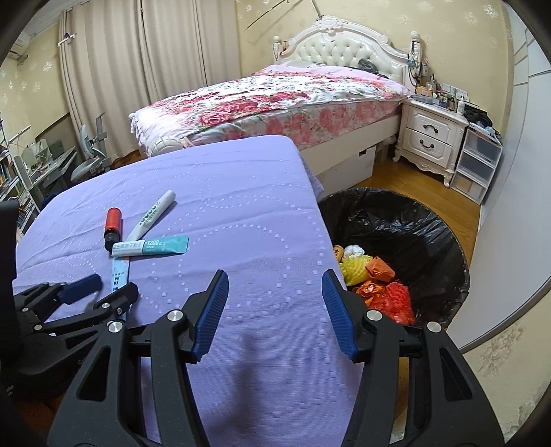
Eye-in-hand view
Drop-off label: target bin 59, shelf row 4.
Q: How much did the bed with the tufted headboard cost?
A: The photo can't show what the bed cost, so I can't tell.
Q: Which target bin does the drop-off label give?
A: Bin 59.
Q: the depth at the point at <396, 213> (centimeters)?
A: 35.0
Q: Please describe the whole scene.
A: A table with a purple-blue cover stands in a bedroom, with a few small items near its left side and dark gripper parts in the foreground. To the right of the table is a round black container holding yellow, orange and red things. Behind them are a bed with a red and white patterned cover, a white nightstand and pale curtains.
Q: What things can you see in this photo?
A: I can see a table with a purple-blue cover, some small items on it, a black round container with colorful things inside, a bed, a white nightstand, curtains and dark gripper parts.
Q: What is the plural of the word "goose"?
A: The plural of "goose" is "geese".
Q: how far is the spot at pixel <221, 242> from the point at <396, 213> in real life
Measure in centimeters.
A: 31.8
